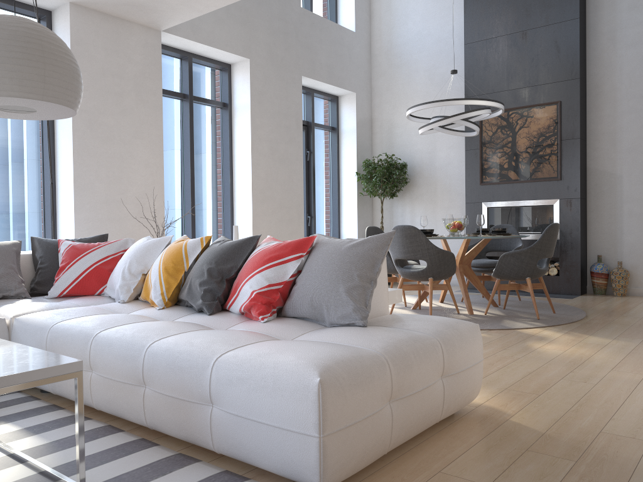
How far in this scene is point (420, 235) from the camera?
5146 mm

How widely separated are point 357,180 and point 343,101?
4.47 ft

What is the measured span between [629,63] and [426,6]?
120 inches

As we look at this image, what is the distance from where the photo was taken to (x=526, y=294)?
712cm

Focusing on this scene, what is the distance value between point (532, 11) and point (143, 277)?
621 centimetres

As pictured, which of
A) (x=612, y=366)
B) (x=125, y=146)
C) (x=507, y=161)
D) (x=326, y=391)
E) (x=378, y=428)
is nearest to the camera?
(x=326, y=391)

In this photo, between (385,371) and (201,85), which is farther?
(201,85)

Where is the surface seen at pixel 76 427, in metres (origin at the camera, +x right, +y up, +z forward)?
(-0.79, -0.61, 1.81)

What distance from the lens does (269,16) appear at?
7222 mm

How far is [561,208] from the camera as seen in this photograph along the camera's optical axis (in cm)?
699

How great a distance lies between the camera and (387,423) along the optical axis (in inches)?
77.7

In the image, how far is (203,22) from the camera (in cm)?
638

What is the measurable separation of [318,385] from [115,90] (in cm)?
474

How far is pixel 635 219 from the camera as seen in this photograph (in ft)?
22.2

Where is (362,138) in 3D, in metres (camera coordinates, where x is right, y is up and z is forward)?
(0.66, 1.64, 8.89)

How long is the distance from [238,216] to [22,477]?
5.33 m

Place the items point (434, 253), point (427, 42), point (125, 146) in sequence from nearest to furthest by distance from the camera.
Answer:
point (434, 253), point (125, 146), point (427, 42)

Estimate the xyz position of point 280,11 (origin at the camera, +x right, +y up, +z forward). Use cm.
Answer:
(-55, 304, 738)

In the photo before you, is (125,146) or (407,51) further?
(407,51)

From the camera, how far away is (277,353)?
1950 mm

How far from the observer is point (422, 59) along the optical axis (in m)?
8.50

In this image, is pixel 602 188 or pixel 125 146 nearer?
pixel 125 146

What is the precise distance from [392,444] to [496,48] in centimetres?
670
